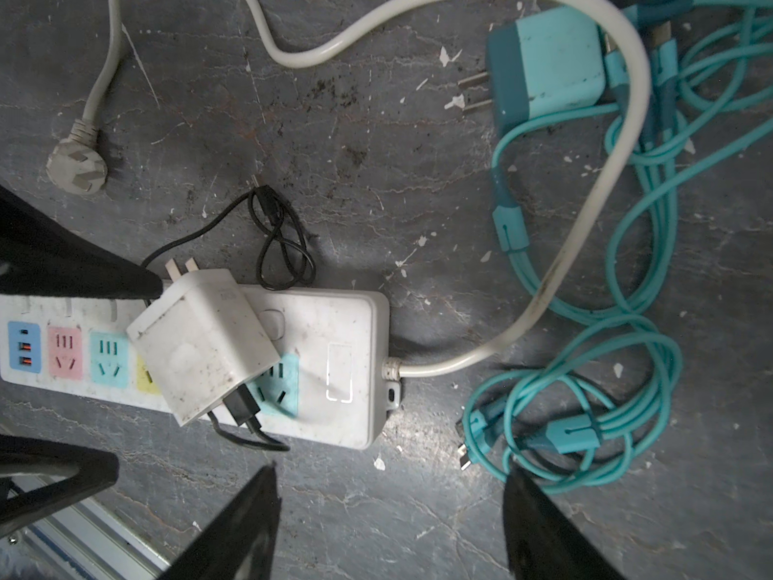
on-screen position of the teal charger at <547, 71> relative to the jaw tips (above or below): above
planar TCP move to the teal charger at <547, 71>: right by 7.0 centimeters, then up by 10.4 centimeters
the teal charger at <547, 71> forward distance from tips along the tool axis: 10.7 centimeters
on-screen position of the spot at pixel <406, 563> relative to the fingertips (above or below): below
